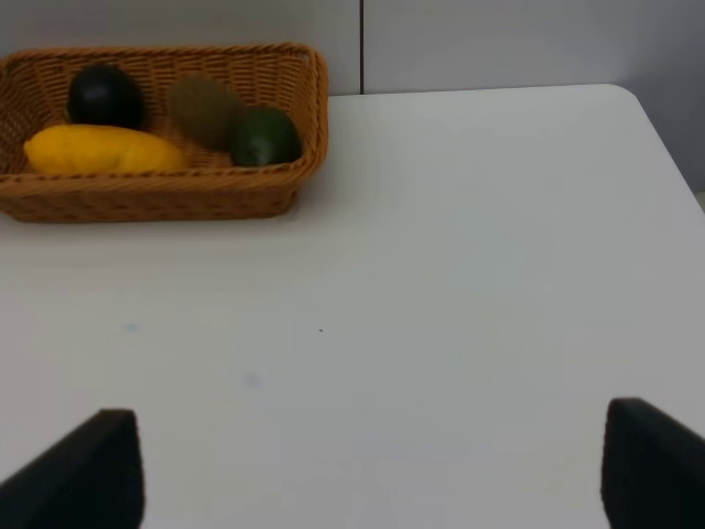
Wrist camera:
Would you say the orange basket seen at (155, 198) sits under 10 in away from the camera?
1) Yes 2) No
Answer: 2
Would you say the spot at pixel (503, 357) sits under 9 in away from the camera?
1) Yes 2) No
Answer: 2
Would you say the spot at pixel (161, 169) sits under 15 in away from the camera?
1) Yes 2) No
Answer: 2
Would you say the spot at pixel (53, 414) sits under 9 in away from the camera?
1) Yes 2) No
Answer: 2
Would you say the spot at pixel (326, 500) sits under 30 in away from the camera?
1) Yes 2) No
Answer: 1
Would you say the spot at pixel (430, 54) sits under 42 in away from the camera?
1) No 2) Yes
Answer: 2
